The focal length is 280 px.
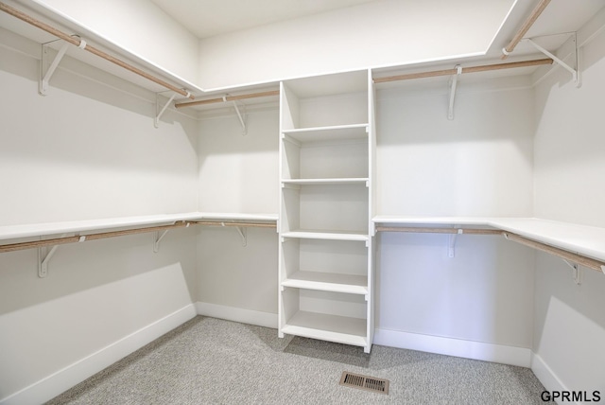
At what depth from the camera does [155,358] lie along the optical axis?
7.22 ft

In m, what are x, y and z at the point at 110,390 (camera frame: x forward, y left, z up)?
(1.84, 1.28, -1.25)

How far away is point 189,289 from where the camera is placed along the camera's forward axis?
2949 millimetres

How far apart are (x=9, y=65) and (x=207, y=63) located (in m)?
1.72

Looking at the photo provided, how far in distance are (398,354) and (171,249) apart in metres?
2.27

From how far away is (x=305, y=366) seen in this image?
2100 mm

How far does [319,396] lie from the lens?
179 centimetres

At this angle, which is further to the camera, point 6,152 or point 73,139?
point 73,139

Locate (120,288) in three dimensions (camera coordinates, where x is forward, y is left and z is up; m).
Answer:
(2.22, 1.46, -0.69)

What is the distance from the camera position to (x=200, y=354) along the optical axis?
2.26 meters

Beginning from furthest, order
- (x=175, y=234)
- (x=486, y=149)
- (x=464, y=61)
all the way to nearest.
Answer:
(x=175, y=234) → (x=486, y=149) → (x=464, y=61)

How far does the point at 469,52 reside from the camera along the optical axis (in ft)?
7.19

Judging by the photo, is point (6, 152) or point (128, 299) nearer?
point (6, 152)

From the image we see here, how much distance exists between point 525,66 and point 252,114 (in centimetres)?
220

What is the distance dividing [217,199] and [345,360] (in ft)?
6.39

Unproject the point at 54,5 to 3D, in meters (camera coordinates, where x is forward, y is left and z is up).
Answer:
(1.77, 1.59, 1.26)

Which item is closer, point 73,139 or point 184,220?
point 73,139

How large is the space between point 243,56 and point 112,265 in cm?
229

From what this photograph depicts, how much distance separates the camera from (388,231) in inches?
85.4

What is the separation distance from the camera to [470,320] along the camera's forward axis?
221 centimetres

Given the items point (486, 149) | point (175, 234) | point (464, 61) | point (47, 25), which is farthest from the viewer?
point (175, 234)

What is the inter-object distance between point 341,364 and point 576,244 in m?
1.72

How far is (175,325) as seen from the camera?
272 cm
